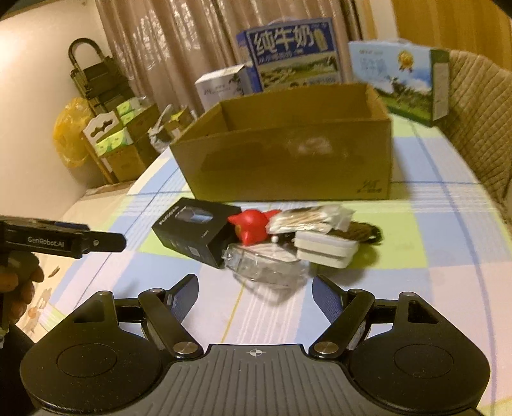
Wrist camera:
Q: Would placing the black product box near 196,228 require less free space than placing the cardboard box near 319,142?
A: yes
Q: If the ratio of the length of the black product box near 196,228 to the length of the cardboard box near 319,142 were reported as greater than 1, would that be an error?
A: yes
